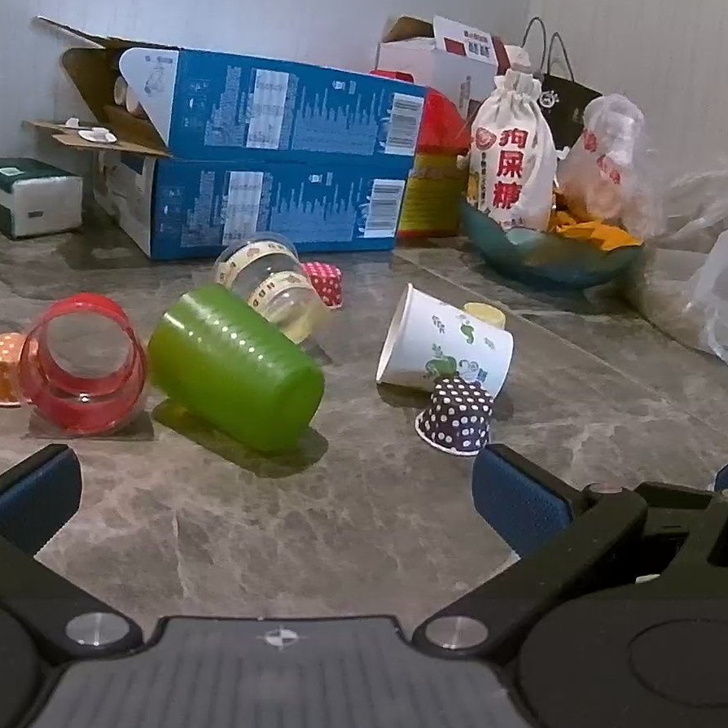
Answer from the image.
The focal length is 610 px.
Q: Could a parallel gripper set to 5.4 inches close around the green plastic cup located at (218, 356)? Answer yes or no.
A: Yes
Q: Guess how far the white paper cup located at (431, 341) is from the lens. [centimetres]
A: 38.6 centimetres
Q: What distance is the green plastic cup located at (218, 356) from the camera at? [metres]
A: 0.321 metres
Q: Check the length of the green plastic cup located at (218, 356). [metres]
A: 0.099 metres
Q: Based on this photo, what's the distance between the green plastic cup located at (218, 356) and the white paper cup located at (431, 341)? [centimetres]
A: 14.6 centimetres
